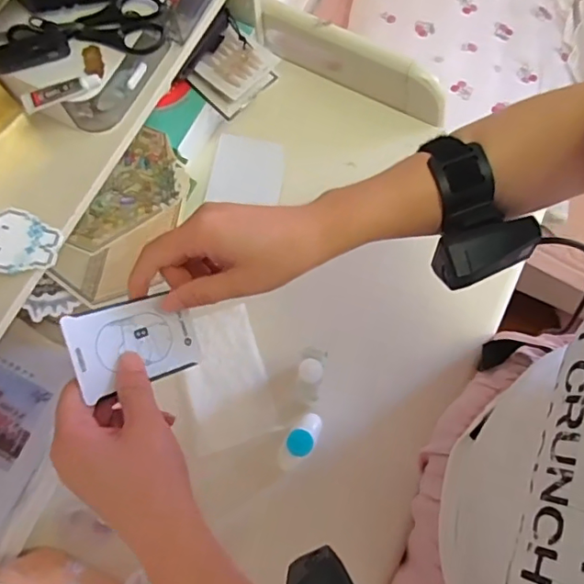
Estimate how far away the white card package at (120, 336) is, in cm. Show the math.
Edge pixels: (71, 364), (194, 327)
Real size ~ 8.1 cm
Size in the image = sqrt((194 - 71)**2 + (364 - 327)**2) = 128 px
Focal length ~ 550 px
Distance = focal length * real size / size in the image = 550 * 8.1 / 128 = 34.8 cm
